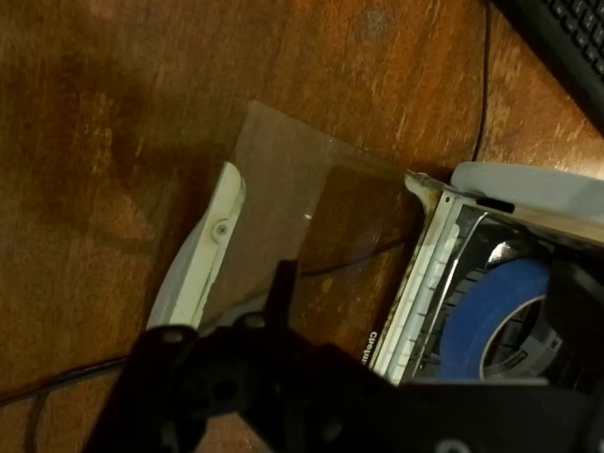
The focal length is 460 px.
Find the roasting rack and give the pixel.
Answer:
[469,282]

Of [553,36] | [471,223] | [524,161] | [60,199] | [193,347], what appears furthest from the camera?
[524,161]

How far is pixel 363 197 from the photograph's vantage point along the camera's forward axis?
1.125 feet

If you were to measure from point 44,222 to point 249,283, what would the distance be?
126mm

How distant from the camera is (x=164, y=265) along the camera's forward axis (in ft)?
0.96

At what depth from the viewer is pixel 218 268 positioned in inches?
11.03

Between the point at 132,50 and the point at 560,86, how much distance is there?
14.10 inches

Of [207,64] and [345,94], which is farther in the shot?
[345,94]

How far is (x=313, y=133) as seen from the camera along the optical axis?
1.029 feet

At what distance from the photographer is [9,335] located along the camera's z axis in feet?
0.87

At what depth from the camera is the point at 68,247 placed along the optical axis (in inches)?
10.50

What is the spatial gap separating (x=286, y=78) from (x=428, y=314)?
0.20 meters

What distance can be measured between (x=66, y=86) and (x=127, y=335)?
147 mm

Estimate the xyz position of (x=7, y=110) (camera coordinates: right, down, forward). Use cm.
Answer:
(-14.5, -5.7, 24.0)

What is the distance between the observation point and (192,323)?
0.922ft

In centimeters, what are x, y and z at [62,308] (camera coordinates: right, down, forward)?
(-13.5, 4.7, 27.3)

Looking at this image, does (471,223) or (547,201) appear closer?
(547,201)

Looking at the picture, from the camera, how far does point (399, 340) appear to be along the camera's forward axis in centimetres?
35.7
